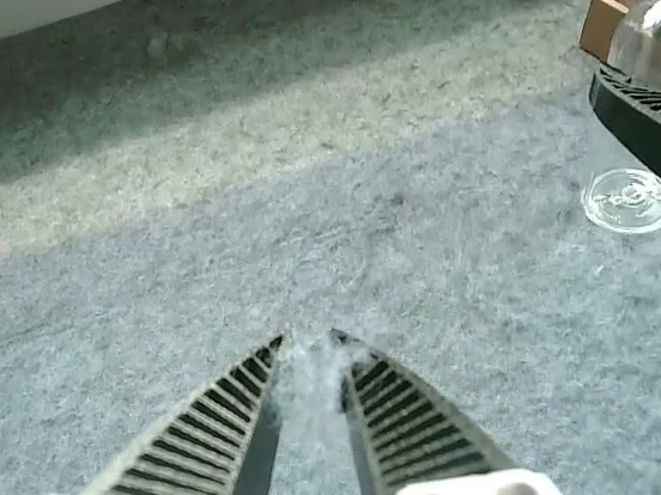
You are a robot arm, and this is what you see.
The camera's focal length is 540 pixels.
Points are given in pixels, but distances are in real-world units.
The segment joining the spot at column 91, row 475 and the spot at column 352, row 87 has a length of 292 millimetres.
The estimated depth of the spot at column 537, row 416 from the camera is 272 millimetres.
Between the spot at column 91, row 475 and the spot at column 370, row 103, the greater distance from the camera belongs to the spot at column 370, row 103.
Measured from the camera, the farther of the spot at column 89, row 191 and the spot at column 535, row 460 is the spot at column 89, row 191.
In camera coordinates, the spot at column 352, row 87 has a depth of 386 millimetres.
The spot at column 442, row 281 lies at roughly 311 millimetres from the camera.
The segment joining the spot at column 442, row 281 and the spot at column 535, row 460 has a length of 104 millimetres.
